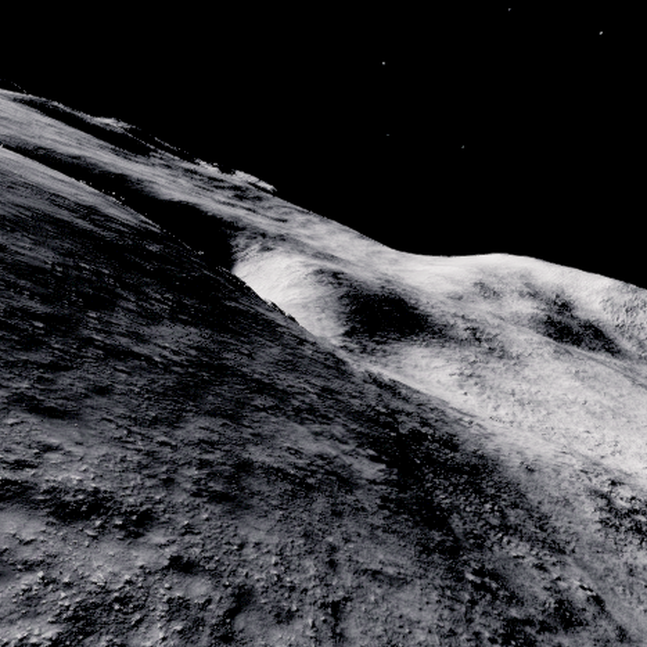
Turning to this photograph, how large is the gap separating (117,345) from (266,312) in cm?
1748

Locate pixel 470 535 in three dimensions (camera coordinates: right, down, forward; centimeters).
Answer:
(530, 769, 1749)

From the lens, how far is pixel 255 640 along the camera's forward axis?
7402 mm

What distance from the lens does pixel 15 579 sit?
230 inches

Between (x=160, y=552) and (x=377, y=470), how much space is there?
1129 cm

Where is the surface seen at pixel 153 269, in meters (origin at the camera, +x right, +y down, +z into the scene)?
(-8.93, -2.83, 22.41)

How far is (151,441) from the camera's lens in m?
10.4

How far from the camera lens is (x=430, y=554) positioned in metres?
14.1

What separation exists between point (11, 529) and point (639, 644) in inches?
791

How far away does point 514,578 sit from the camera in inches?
642

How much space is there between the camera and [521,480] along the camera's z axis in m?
28.2

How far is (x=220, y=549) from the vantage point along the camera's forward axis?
8.73m

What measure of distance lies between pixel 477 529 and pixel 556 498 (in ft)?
41.5

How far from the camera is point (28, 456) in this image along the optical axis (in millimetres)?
7733

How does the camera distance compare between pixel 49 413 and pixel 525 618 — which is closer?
pixel 49 413

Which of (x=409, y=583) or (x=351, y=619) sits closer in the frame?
(x=351, y=619)

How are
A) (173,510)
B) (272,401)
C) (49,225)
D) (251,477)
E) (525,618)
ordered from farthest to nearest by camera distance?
(49,225)
(272,401)
(525,618)
(251,477)
(173,510)

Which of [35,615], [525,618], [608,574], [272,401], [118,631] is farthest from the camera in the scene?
[608,574]

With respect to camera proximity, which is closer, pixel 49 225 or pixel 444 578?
pixel 444 578

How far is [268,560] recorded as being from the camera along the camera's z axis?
366 inches

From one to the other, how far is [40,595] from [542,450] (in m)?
38.6

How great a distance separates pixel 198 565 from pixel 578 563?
19.9m

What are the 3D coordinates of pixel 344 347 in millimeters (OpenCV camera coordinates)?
(2905, 3362, 67677)
